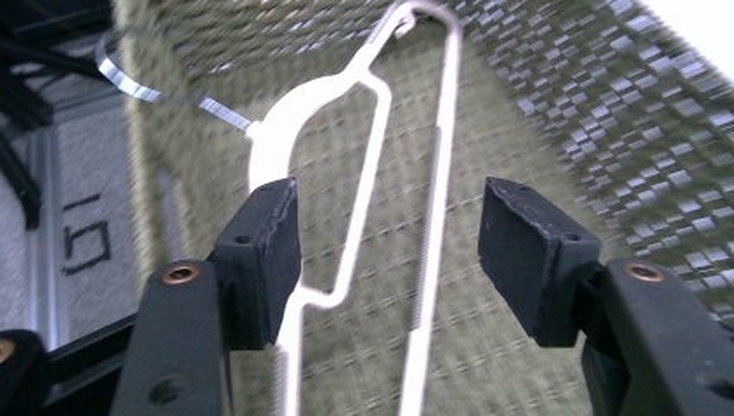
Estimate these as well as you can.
What distance is the spot at pixel <73, 96> from the camera at in inches? Use a full sentence.
The camera is separated from the spot at pixel <73, 96> by 45.5 inches.
How much further away from here is the basket at <554, 130> than the spot at pixel <606, 285> in inches? Use a full sentence.
In this image, the basket at <554, 130> is behind the spot at pixel <606, 285> by roughly 8.0 inches.
Give the range difference of the spot at pixel <310, 195> relative to the spot at pixel <527, 266>. In inches, please. Use a full sentence.
Relative to the camera, the spot at pixel <310, 195> is deeper than the spot at pixel <527, 266> by 7.4 inches.
how far away is the spot at pixel <530, 132> from the camera in this shot
In inches, please. Use a full sentence.
Relative to the camera, the spot at pixel <530, 132> sits at a depth of 11.5 inches.
What is the distance between the camera and the spot at pixel <599, 118> in inches? Use a full sentence.
The spot at pixel <599, 118> sits 9.2 inches from the camera.
